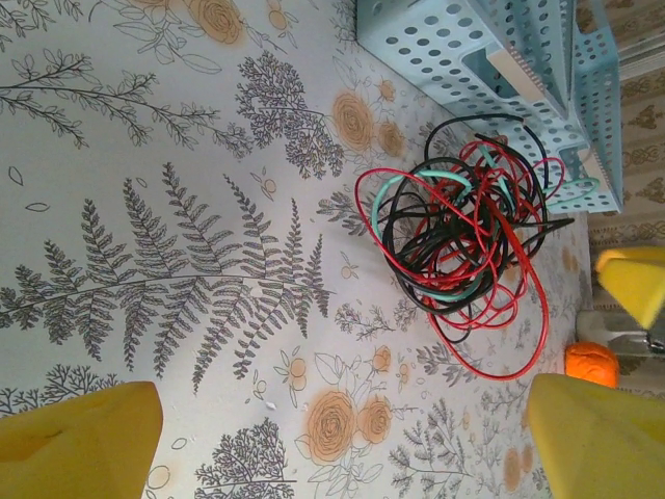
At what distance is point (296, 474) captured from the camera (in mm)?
211

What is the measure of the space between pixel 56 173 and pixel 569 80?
0.429m

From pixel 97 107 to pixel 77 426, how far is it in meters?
0.137

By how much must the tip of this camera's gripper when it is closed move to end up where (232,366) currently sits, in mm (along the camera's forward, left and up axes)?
(99, 51, -21)

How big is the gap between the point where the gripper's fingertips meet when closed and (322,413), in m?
0.147

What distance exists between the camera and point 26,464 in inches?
2.39

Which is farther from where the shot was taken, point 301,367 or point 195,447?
point 301,367

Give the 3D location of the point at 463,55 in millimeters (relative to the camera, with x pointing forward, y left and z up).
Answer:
(281, -90, 136)

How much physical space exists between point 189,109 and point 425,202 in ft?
0.629

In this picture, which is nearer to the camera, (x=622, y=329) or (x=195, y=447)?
(x=195, y=447)

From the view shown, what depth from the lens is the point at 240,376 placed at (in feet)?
0.638

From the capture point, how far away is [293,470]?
0.690 ft

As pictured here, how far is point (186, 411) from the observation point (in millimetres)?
174

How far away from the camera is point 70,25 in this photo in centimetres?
15.8

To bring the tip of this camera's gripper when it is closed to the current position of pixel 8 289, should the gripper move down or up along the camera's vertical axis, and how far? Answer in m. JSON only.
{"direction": "up", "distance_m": 0.021}

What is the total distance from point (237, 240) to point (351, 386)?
11.5 centimetres

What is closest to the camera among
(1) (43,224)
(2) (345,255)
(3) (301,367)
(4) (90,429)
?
(4) (90,429)

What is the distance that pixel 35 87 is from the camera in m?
0.148

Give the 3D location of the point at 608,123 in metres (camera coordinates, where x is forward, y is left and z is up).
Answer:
(0.567, -0.386, 0.180)

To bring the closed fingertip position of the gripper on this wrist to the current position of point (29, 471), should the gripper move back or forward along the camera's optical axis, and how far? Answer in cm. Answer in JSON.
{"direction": "back", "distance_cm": 3.5}

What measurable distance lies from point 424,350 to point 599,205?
350 mm

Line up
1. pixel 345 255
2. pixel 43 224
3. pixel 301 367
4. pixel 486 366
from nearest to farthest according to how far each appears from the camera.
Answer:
pixel 43 224, pixel 301 367, pixel 345 255, pixel 486 366

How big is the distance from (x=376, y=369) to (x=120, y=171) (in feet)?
0.619

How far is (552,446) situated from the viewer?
0.277ft

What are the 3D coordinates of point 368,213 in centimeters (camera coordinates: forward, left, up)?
(27.6, -2.2, 2.5)

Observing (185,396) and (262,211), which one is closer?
(185,396)

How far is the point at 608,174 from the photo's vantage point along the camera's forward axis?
53.2 centimetres
